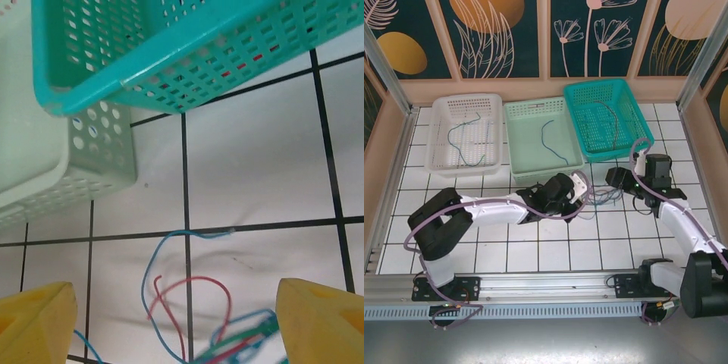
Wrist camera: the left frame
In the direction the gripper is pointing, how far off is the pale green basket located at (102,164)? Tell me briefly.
132 millimetres forward.
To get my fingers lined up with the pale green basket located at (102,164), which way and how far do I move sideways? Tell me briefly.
Just about 51 millimetres left.
